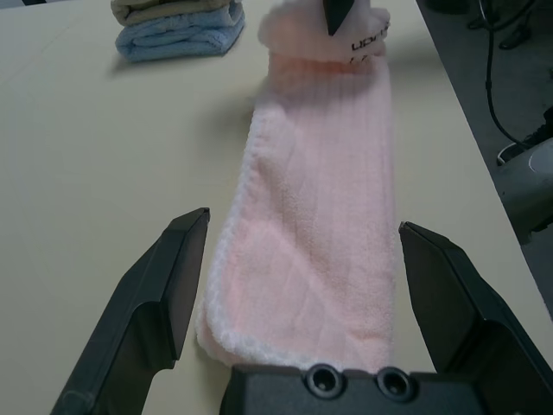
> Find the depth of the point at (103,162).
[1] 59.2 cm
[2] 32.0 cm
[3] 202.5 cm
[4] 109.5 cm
2
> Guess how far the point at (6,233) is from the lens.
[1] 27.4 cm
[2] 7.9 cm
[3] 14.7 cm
1
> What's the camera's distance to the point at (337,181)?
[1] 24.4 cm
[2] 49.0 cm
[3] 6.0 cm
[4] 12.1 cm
1
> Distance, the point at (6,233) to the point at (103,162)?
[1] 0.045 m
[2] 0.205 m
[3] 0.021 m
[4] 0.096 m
4
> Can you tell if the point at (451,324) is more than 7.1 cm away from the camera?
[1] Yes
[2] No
1
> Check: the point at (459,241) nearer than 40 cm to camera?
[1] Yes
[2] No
1
